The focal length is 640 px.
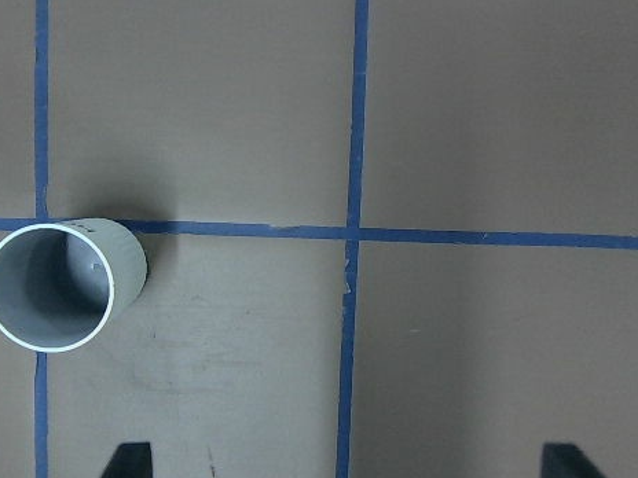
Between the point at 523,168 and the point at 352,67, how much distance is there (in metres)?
0.150

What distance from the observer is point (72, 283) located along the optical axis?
0.494m

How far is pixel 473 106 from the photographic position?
486 mm

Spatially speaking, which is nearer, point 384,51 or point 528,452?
point 384,51

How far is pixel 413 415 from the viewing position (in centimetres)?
50.8

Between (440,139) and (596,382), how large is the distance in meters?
0.226

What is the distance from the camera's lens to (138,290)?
471mm

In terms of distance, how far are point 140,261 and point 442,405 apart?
25.9cm

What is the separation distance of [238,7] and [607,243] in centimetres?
33.3

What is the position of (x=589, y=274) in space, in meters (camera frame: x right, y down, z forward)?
(0.207, 0.027, 0.500)

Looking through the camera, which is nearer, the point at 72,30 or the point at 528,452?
the point at 72,30

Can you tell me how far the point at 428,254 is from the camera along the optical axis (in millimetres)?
496

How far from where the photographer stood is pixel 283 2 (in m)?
0.476

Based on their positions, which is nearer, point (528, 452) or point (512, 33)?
point (512, 33)

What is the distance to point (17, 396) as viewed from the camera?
0.502 meters

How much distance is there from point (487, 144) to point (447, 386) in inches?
7.49

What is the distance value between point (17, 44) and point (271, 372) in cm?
32.0

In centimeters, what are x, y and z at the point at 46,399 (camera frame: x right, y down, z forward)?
(-21.8, 12.8, 50.2)

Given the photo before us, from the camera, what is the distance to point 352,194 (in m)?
0.491

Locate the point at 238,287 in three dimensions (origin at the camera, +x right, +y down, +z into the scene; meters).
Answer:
(-0.063, 0.038, 0.496)

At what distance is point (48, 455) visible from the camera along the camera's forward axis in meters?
0.507
